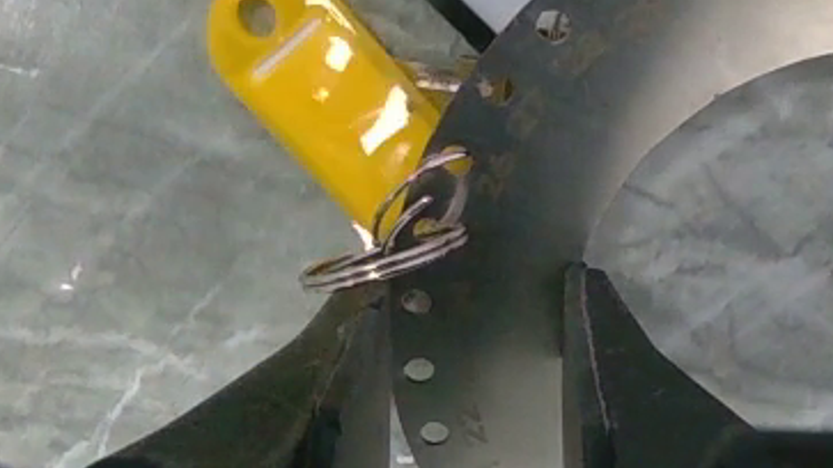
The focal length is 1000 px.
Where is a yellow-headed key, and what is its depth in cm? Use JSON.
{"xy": [301, 60], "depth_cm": 14.3}
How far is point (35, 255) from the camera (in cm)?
16.1
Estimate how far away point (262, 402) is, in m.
0.09
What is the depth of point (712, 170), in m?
0.15
